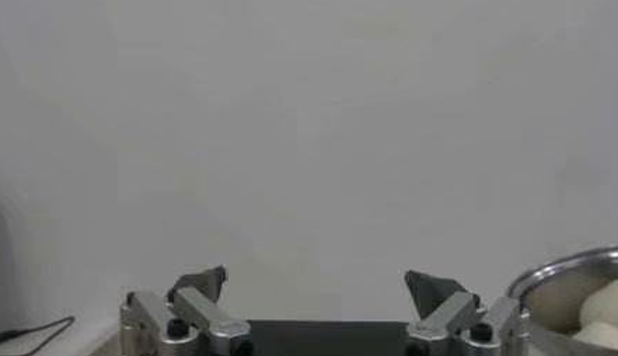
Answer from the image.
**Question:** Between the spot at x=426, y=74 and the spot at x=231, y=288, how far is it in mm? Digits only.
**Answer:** 416

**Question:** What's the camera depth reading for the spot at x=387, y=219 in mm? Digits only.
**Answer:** 666

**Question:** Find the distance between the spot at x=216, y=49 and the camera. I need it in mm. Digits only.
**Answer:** 660

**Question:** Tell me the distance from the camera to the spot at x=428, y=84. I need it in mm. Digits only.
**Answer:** 646

